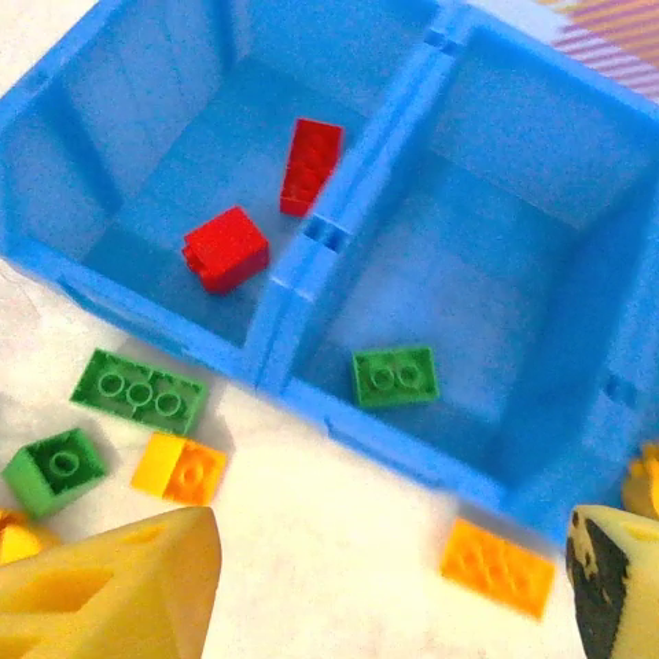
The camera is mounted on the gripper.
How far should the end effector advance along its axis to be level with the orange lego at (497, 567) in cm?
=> ~14.4 cm
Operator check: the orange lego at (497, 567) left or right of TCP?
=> Right
